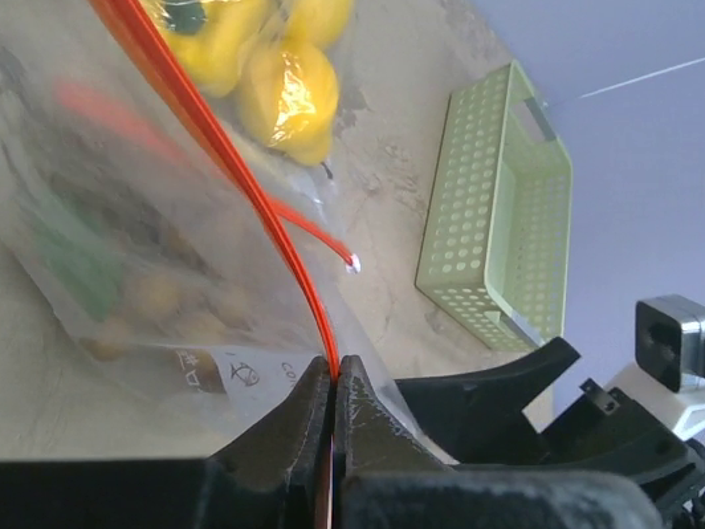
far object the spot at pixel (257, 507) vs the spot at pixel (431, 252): The spot at pixel (431, 252)
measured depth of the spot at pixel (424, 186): 56 cm
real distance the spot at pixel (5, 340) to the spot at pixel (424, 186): 41 cm
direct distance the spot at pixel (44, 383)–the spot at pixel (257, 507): 26 cm
